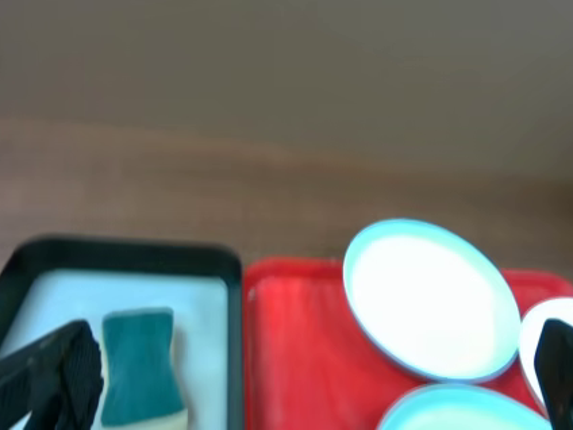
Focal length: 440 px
Is the pale turquoise round plate at (442, 407) inside 0.78 meters of the manipulator's finger tips?
yes

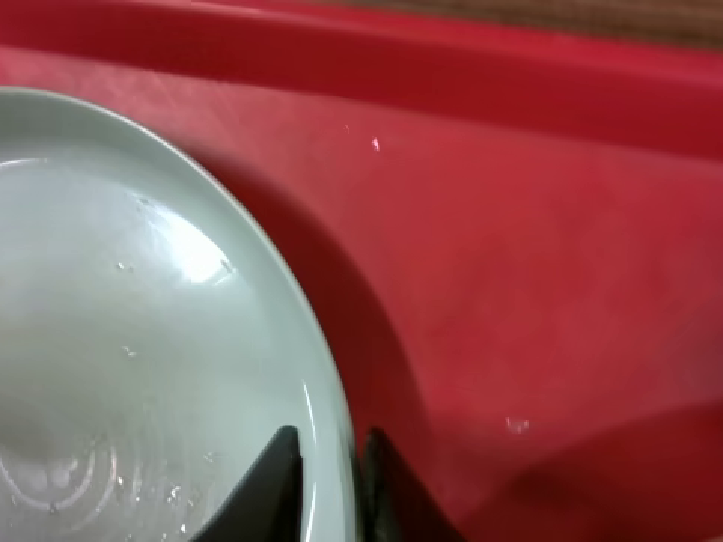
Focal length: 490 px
Is the red tray at (527, 194) inside 0.2 meters of the manipulator's finger tips?
yes

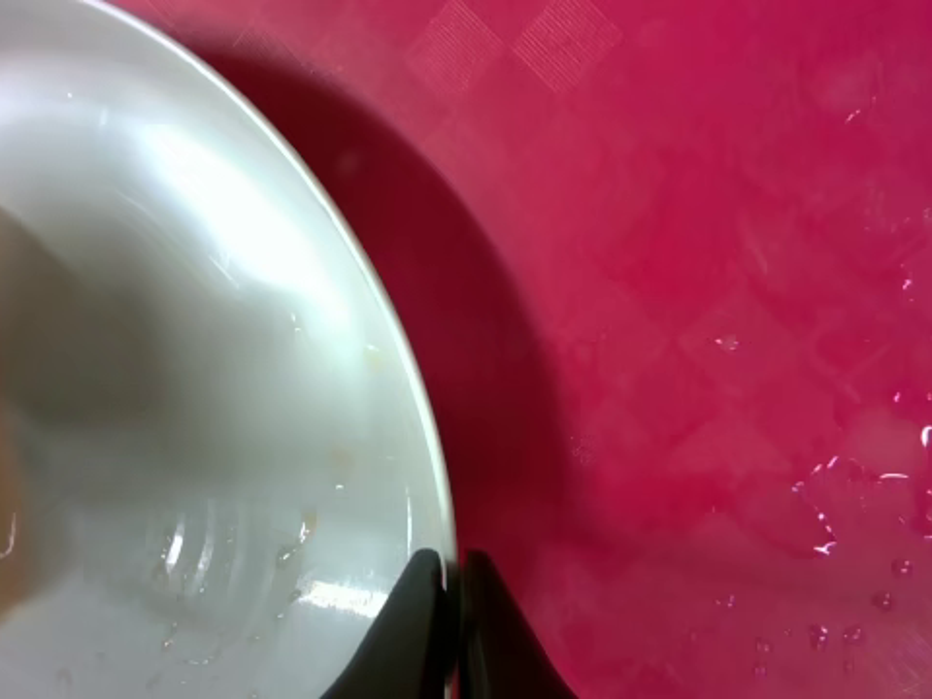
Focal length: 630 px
Is the round white shallow plate at (230, 445) inside 0.09 meters of the manipulator's finger tips?
yes

